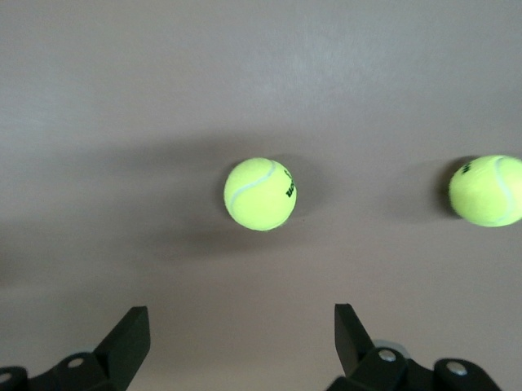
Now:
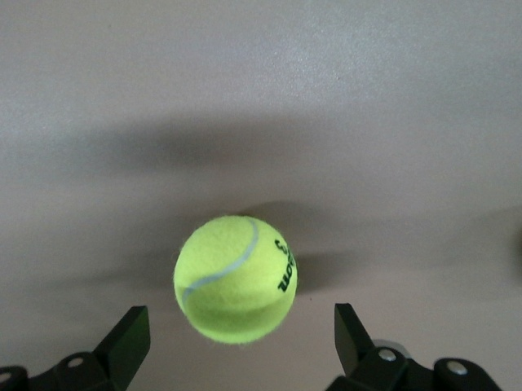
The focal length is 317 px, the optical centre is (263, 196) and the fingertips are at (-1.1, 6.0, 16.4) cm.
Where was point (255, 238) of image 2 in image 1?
[273, 167]
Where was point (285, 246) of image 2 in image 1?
[290, 174]
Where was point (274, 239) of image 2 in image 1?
[284, 169]
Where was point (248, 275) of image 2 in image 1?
[270, 183]
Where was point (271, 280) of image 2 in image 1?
[282, 187]
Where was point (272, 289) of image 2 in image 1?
[282, 194]
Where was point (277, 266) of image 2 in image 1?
[285, 183]
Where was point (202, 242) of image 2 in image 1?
[244, 167]
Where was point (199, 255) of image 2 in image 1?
[242, 174]
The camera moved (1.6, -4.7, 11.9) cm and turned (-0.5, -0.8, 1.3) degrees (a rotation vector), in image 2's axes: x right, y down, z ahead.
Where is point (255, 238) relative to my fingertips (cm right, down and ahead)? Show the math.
Same point in image 1: (273, 167)
Lens distortion: small
Without the rotation = (273, 167) rotated by (0.5, 0.8, -1.3) degrees = (277, 164)
Parallax in y = 164 - 238 = -74 px
Pixels from centre = 164 - 196 = -32 px
Depth = (focal length * move down - pixels from centre * move ahead) / parallax = (317 * (-4.7) - (-32) * 11.9) / (-74) = (-1489.9 - (-380.8)) / (-74) = -1109.1 / (-74) = 15.0 cm
Right of the camera = (x - centre x) * depth / focal length = (255 - 263) * 15.0 / 317 = -0.4 cm
Down from the camera = (y - centre y) * depth / focal length = (238 - 196) * 15.0 / 317 = 2.0 cm
Offset = (right, down, depth) - fingertips = (-0.4, 2.0, 15.0) - (-1.1, 6.0, 16.4) = (0.7, -4.0, -1.4) cm
Between the fingers? no
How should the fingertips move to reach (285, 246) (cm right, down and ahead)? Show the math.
Same point in image 1: (290, 174)
Lens distortion: small
Without the rotation = (290, 174) rotated by (0.5, 0.8, -1.3) degrees = (294, 171)
Parallax in y = 171 - 246 = -75 px
Pixels from centre = 171 - 196 = -25 px
Depth = (focal length * move down - pixels from centre * move ahead) / parallax = (317 * (-4.7) - (-25) * 11.9) / (-75) = (-1489.9 - (-297.5)) / (-75) = -1192.4 / (-75) = 15.9 cm
Right of the camera = (x - centre x) * depth / focal length = (285 - 263) * 15.9 / 317 = 1.1 cm
Down from the camera = (y - centre y) * depth / focal length = (246 - 196) * 15.9 / 317 = 2.5 cm
Offset = (right, down, depth) - fingertips = (1.1, 2.5, 15.9) - (-1.1, 6.0, 16.4) = (2.2, -3.5, -0.5) cm
Between the fingers? no
